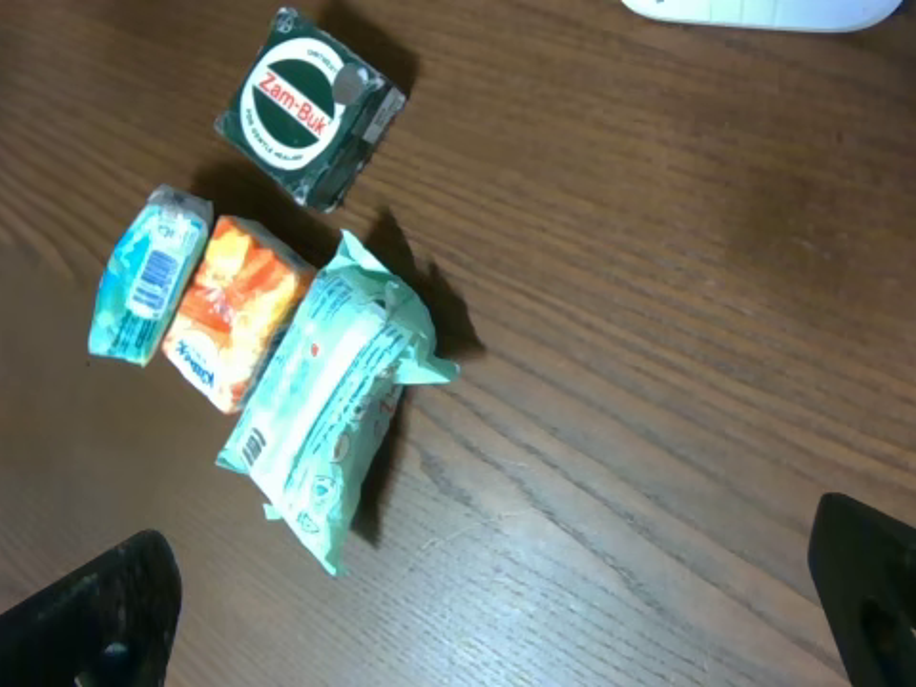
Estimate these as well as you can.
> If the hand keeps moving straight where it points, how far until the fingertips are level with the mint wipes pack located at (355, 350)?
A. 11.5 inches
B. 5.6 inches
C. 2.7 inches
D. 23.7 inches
B
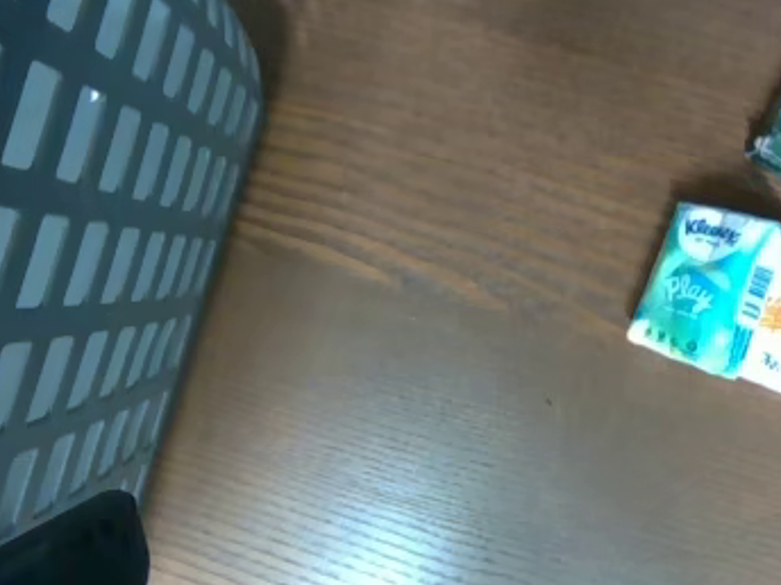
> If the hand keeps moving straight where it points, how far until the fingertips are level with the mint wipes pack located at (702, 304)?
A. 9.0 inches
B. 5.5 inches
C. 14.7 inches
A
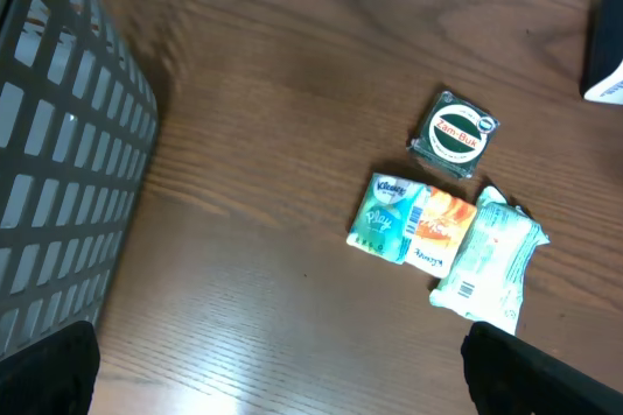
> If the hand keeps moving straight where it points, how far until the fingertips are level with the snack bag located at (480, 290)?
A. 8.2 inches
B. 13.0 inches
A
